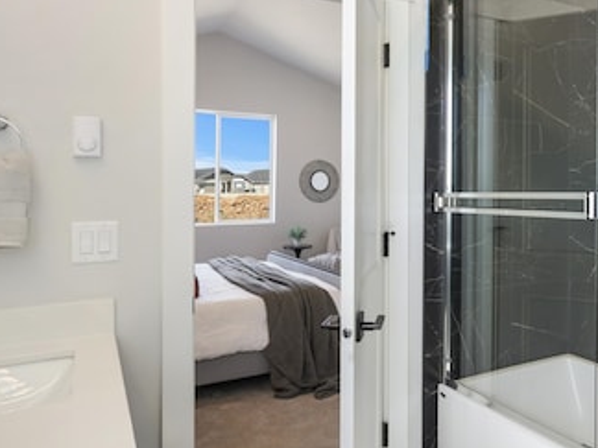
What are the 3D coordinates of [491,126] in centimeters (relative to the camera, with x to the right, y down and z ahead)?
(78, -39, 199)

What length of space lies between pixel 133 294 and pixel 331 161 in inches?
199

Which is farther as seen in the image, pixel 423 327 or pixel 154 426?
pixel 423 327

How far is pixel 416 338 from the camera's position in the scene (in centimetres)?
207

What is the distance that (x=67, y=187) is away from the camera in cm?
162

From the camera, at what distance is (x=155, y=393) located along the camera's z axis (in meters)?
1.74

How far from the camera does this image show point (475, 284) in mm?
2103

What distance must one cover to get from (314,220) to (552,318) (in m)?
4.65

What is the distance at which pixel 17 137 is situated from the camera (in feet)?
5.14

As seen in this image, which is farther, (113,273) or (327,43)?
(327,43)

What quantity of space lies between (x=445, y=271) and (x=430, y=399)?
0.52 m

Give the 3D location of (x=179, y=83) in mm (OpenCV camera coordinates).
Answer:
(-349, -434, 1679)

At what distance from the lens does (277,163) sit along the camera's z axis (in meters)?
6.33

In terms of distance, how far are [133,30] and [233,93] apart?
456cm

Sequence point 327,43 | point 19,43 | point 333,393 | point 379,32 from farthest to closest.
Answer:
point 327,43, point 333,393, point 379,32, point 19,43

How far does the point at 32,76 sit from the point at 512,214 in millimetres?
1628

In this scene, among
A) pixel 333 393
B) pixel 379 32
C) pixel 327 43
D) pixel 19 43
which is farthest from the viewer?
pixel 327 43

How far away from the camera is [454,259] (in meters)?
2.10

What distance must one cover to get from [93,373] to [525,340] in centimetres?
151

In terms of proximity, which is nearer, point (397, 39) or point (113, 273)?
point (113, 273)

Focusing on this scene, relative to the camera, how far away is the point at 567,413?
171cm

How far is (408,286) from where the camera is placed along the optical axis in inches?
80.4

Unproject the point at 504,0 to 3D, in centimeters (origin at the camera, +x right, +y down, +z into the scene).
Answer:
(80, -87, 190)
